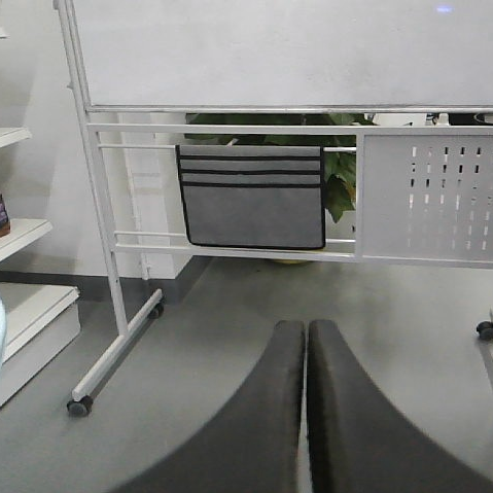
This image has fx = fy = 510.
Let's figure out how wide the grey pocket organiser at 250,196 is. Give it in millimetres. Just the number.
393

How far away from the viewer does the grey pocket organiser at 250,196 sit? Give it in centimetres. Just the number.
138.1

